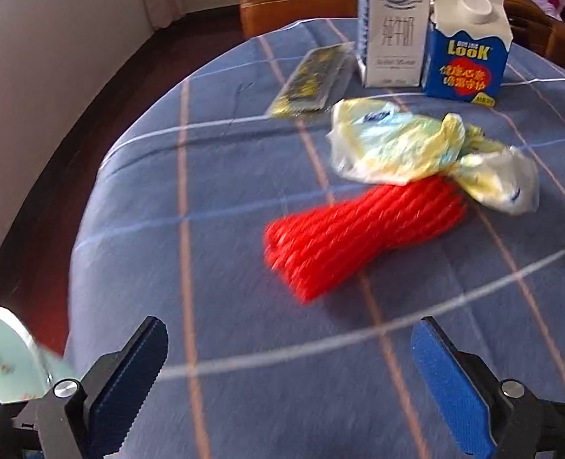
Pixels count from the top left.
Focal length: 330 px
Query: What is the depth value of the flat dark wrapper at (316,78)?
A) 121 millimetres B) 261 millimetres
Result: B
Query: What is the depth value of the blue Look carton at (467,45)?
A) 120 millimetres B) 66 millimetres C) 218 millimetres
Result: C
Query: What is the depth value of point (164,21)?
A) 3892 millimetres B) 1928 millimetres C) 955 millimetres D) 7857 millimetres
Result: B
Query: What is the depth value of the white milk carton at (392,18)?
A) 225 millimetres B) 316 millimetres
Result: A
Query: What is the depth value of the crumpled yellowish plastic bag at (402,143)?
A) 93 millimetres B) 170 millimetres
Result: B
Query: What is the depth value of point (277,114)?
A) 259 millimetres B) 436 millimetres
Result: A
